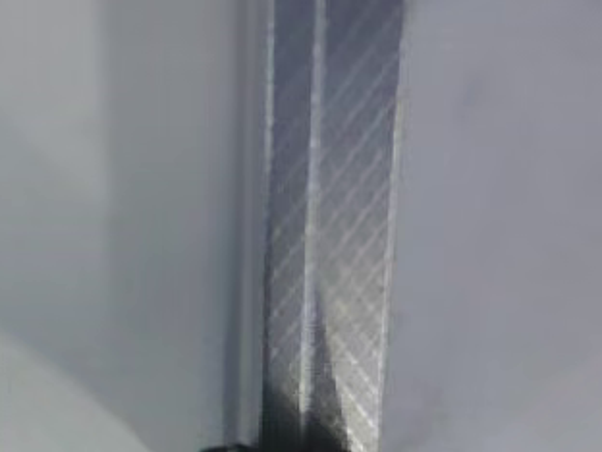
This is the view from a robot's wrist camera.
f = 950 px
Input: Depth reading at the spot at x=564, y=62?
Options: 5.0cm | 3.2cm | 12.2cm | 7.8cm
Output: 12.2cm
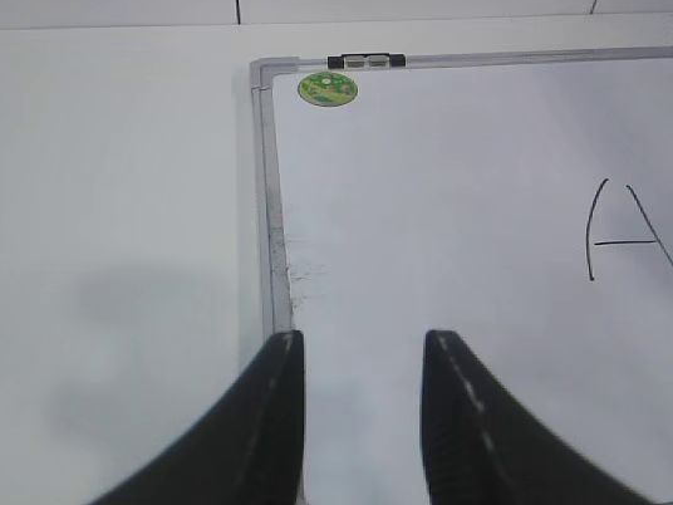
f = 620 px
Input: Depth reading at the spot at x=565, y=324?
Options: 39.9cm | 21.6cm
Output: 39.9cm
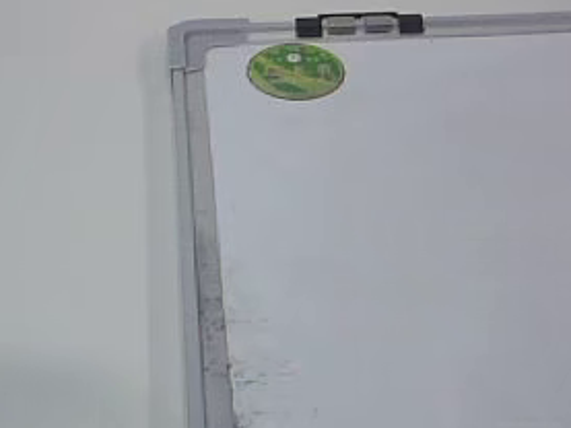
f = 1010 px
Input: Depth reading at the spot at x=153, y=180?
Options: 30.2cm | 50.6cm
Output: 50.6cm
